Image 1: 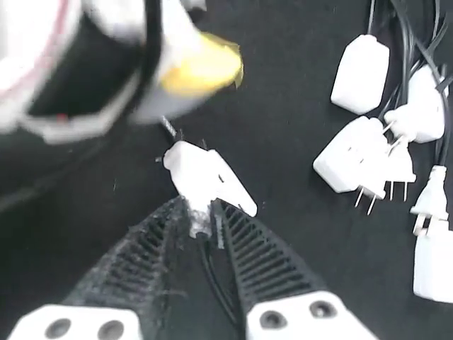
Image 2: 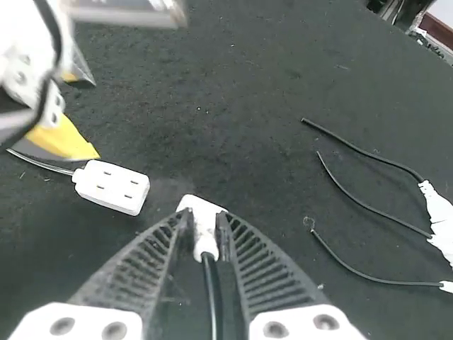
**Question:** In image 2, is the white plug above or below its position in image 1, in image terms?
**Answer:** below

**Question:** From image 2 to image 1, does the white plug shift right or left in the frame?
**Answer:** right

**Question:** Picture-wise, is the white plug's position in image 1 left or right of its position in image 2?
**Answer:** right

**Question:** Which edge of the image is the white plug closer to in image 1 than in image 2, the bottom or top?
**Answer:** top

